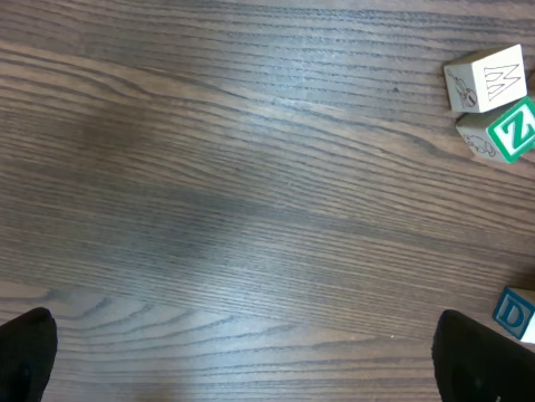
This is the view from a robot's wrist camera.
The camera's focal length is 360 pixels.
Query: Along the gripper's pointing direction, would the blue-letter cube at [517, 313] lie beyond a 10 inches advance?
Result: No.
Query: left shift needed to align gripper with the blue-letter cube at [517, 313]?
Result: No.
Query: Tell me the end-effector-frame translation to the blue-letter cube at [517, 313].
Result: Right: 8.2 inches, down: 4.8 inches, forward: 5.3 inches.
